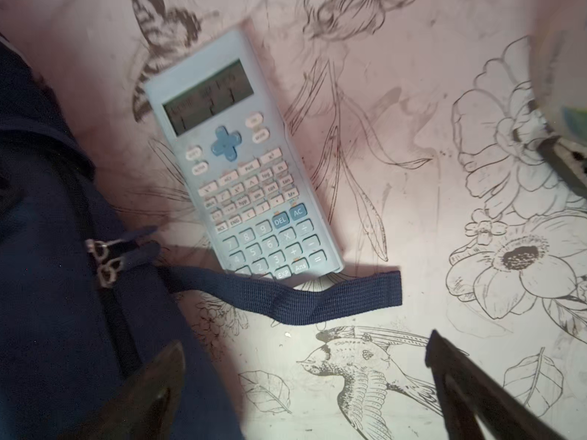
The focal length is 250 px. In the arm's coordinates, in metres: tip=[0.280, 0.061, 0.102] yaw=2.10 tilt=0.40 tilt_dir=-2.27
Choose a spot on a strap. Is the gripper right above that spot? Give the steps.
Strap: pixel (295, 307)
Going straight down, the gripper lands at: (318, 280)
Offset right in the image ≈ -0.014 m
Offset up in the image ≈ -0.016 m
Image right, in the arm's axes = (cos(yaw), sin(yaw)) = (cos(2.10), sin(2.10)) = (-0.505, 0.863)
Image up, in the arm's axes = (-sin(yaw), cos(yaw)) = (-0.863, -0.505)
Move = offset right * image right + offset up * image up = -0.014 * (-0.505, 0.863) + (-0.016) * (-0.863, -0.505) = (0.021, -0.004) m
Goal = tip + move = (0.280, 0.061) + (0.021, -0.004) = (0.301, 0.057) m
Distance to move = sqrt(0.021^2 + (-0.004)^2) = 0.021 m
Lined up (within 0.02 m)? 0.021 >= 0.02, so no
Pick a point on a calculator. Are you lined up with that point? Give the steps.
Calculator: pixel (219, 117)
Going straight down, the gripper lands at: (318, 280)
Offset right in the image ≈ -0.067 m
Offset up in the image ≈ 0.102 m
Image right, in the arm's axes = (cos(yaw), sin(yaw)) = (cos(2.10), sin(2.10)) = (-0.505, 0.863)
Image up, in the arm's axes = (-sin(yaw), cos(yaw)) = (-0.863, -0.505)
Move = offset right * image right + offset up * image up = -0.067 * (-0.505, 0.863) + 0.102 * (-0.863, -0.505) = (-0.054, -0.109) m
Goal = tip + move = (0.280, 0.061) + (-0.054, -0.109) = (0.226, -0.048) m
Distance to move = sqrt((-0.054)^2 + (-0.109)^2) = 0.122 m
Lined up (within 0.02 m)? 0.122 >= 0.02, so no
